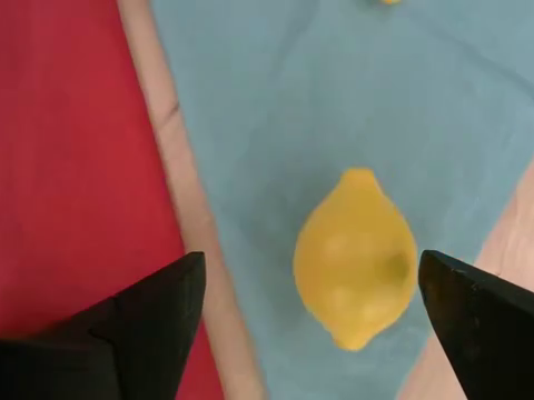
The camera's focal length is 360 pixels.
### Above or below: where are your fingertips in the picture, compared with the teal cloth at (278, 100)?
below

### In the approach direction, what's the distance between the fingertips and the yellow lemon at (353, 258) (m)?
0.007 metres

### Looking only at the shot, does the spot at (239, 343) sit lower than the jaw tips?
yes

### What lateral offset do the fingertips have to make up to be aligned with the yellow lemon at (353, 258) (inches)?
right 0.7 inches

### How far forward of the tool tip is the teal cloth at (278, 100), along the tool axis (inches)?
2.1 inches

